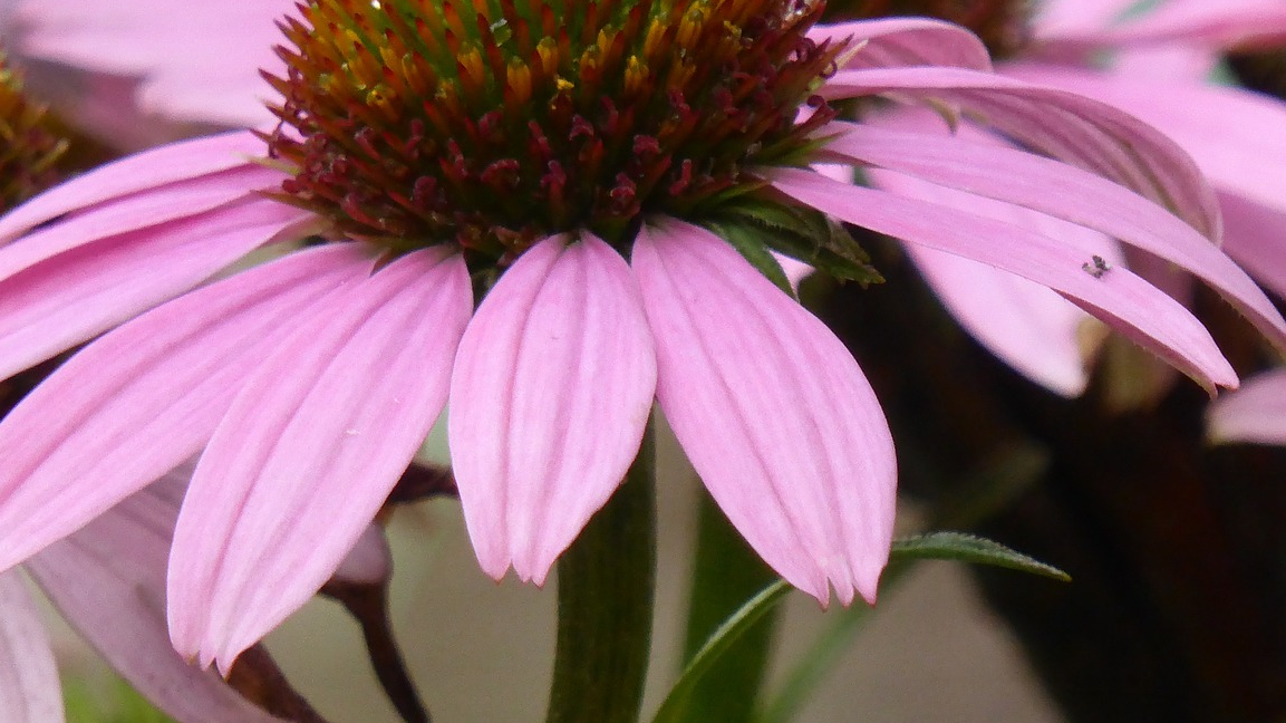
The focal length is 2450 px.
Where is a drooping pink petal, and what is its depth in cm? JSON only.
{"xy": [117, 416], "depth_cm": 13.7}
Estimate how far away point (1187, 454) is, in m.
0.221
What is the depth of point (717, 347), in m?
0.135
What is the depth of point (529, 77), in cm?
15.2
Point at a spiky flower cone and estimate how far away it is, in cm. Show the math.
Location: (545, 63)
Edges: (280, 115), (815, 11)
Size in pixels = √((815 - 280)² + (115 - 11)²) = 545 px
Actual size ≈ 3.4 cm
Depth = focal length · actual size / size in pixels = 2450 · 3.4 / 545 = 15.3 cm
